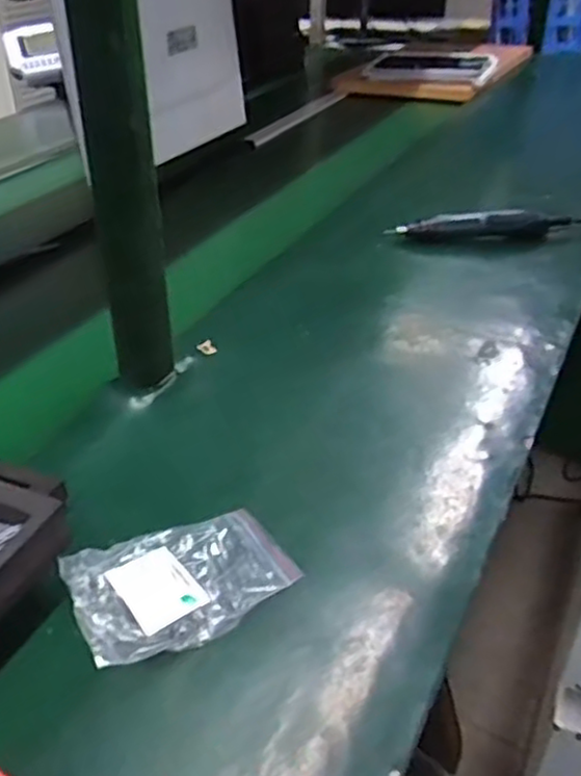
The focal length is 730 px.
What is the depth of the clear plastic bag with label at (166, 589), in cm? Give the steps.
Edge pixels: (76, 622), (298, 567)
Real size ≈ 16.6 cm
Size in the image = √((298 − 76)² + (622 − 567)²) = 229 px
Depth = focal length × real size ÷ size in the image = 730 × 16.6 ÷ 229 = 52.9 cm
